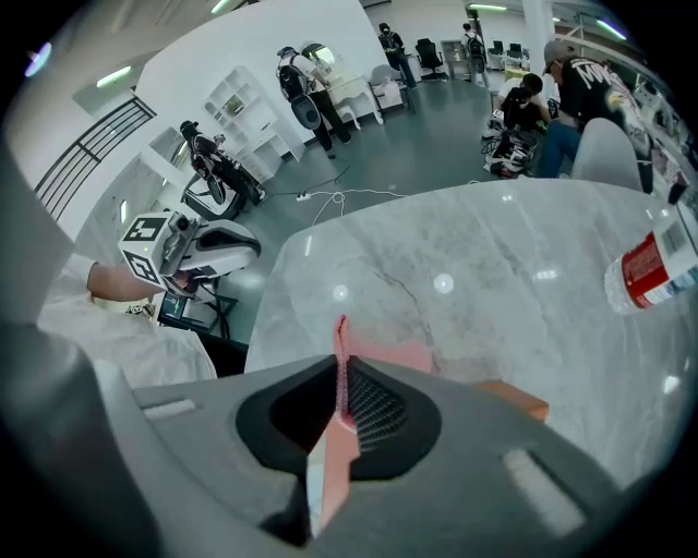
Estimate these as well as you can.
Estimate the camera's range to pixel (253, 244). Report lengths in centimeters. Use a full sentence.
Pixel (253, 244) appears at a camera distance of 19.1 cm.
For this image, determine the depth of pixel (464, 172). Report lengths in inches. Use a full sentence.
The estimated depth of pixel (464, 172) from the camera is 40.4 in.
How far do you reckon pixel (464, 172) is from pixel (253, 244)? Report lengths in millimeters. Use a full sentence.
The 3D distance between pixel (464, 172) and pixel (253, 244) comes to 1562 mm.
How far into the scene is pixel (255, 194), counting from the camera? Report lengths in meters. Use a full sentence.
The depth of pixel (255, 194) is 2.284 m.
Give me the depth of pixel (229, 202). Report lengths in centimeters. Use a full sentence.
From where the picture was taken, pixel (229, 202) is about 246.1 cm away.
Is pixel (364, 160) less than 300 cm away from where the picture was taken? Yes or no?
yes
